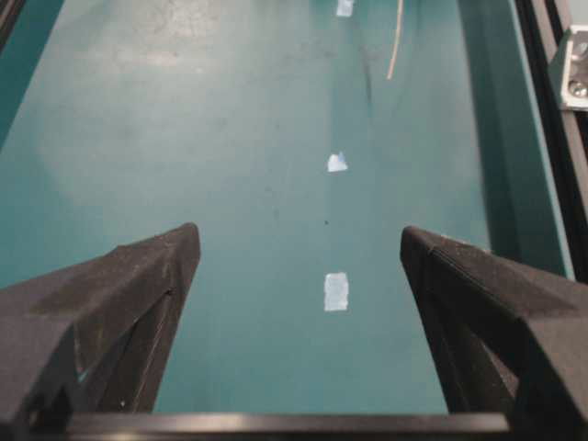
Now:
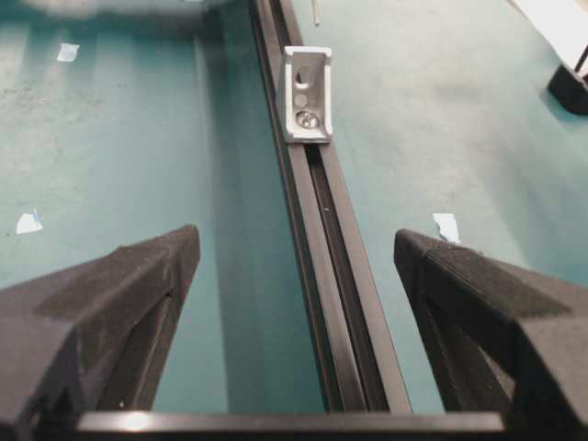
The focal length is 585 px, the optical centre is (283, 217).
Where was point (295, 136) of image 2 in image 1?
[568, 104]
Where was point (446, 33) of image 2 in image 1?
out of view
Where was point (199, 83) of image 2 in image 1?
[460, 38]
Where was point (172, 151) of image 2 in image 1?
[442, 103]
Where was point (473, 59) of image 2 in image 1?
out of view
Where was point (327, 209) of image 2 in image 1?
out of view
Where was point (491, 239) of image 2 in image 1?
out of view
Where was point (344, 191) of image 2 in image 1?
out of view
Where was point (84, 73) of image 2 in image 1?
[362, 28]
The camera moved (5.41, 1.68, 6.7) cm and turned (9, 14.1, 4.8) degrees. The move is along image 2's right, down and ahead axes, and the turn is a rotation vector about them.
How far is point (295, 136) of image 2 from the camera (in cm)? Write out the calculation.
Same point in image 1: (568, 104)
Lens distortion: small
Without the rotation = (568, 104) rotated by (-9, -14.1, -4.8) degrees = (397, 187)
Disparity in x = 397 - 295 = 102 px
Pixels from centre = 397 - 283 = 114 px
Depth = (focal length * move right - pixels from centre * move ahead) / disparity = (585 * 5.41 - 114 * 6.7) / 102 = (3164.85 - 763.8) / 102 = 2401.05 / 102 = 23.5 cm
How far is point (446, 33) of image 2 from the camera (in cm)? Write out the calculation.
Same point in image 1: out of view, so can't triangulate
Depth ≈ 39.9 cm
